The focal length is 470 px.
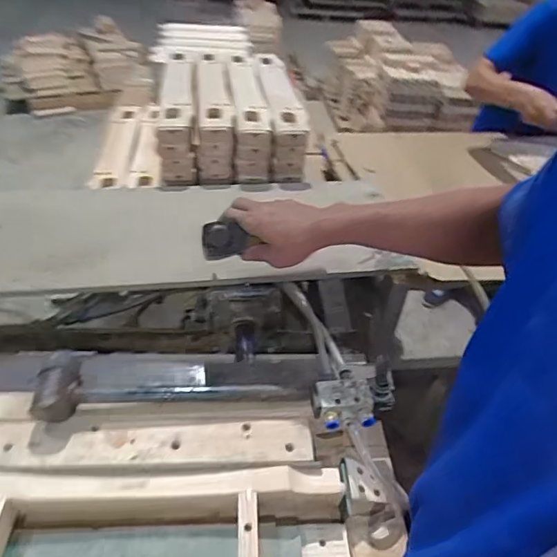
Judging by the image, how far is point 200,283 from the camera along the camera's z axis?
722 mm

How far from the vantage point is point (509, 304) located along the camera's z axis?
32.8cm

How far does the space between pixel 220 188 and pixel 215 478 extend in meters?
0.577

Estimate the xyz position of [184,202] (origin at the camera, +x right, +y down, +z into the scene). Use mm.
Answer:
(-174, -141, 880)

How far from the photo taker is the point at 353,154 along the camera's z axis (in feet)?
4.119

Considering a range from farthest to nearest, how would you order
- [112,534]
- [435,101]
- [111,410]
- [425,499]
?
[435,101], [111,410], [112,534], [425,499]

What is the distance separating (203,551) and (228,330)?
1.078 feet

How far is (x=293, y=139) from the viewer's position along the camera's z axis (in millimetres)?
914

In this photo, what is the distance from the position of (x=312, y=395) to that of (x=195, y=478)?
0.170 metres

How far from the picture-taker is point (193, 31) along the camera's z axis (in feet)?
5.543

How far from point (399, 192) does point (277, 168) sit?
563 millimetres

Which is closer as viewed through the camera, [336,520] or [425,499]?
[425,499]

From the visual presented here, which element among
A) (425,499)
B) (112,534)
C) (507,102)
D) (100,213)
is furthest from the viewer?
(507,102)

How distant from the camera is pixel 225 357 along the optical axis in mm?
768

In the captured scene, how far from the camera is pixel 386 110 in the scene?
2.188 metres

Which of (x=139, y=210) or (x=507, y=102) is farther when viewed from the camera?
(x=507, y=102)

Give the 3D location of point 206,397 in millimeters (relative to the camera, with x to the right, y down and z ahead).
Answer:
(-90, 149, 590)

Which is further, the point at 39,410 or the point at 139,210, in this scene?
the point at 139,210

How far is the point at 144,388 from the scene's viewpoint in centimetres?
58.7

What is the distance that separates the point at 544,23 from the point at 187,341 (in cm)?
125.4

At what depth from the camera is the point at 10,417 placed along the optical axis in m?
0.585

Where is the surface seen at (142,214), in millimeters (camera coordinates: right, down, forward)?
(-238, -112, 827)

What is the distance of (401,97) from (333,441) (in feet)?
6.410
